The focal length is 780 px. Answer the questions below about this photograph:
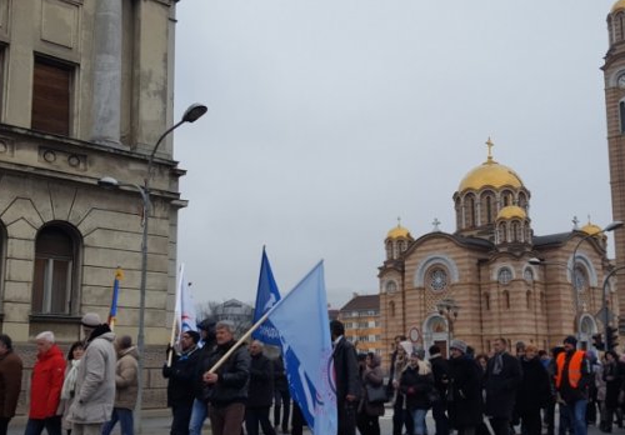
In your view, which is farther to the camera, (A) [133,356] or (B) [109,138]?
(B) [109,138]

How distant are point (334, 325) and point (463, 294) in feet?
177

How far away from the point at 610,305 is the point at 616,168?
16.2 m

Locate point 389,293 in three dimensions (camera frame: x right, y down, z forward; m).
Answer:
(6.88, 6.77, 69.45)

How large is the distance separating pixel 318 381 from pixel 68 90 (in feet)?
44.6

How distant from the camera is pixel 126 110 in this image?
21415 mm

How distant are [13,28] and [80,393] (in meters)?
13.3

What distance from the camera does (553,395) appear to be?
14975 millimetres

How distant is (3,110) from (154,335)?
6.62 m

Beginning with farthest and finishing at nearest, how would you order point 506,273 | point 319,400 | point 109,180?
point 506,273
point 109,180
point 319,400

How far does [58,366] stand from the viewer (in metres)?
9.16

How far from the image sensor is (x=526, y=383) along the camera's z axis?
13859 mm

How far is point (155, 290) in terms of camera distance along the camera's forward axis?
20462mm

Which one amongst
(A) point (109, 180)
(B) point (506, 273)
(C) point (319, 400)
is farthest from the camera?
(B) point (506, 273)

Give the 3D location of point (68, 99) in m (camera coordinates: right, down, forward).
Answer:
(-6.26, -3.02, 20.35)

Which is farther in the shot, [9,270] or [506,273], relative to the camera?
[506,273]

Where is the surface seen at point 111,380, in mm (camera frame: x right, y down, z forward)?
(-2253, 1835, 8805)

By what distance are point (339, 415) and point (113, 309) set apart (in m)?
10.0

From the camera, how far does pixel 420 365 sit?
43.3ft

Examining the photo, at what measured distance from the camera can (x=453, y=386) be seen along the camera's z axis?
12.0m

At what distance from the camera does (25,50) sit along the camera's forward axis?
1932cm

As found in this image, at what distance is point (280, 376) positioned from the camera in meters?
15.4
